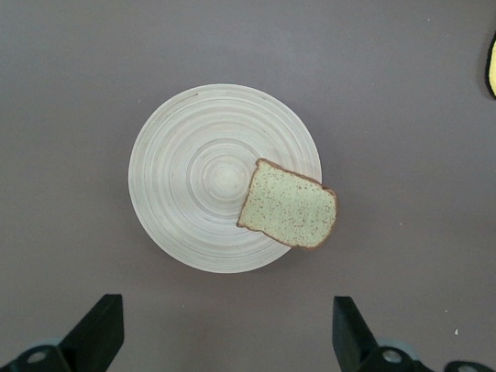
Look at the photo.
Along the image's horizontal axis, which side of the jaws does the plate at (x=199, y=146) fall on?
Left.

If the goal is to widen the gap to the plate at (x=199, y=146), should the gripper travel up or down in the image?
Down.

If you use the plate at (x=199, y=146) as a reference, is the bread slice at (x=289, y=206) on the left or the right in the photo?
Right.

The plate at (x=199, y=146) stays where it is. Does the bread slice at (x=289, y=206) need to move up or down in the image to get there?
Up.

